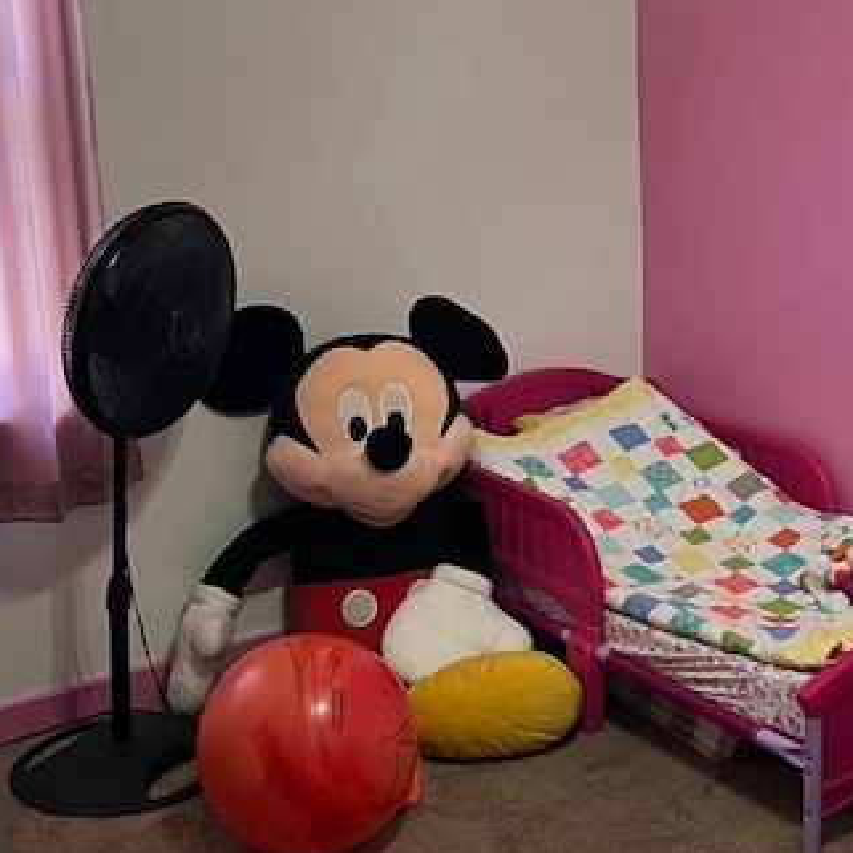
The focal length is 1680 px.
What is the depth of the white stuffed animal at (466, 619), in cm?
352.1
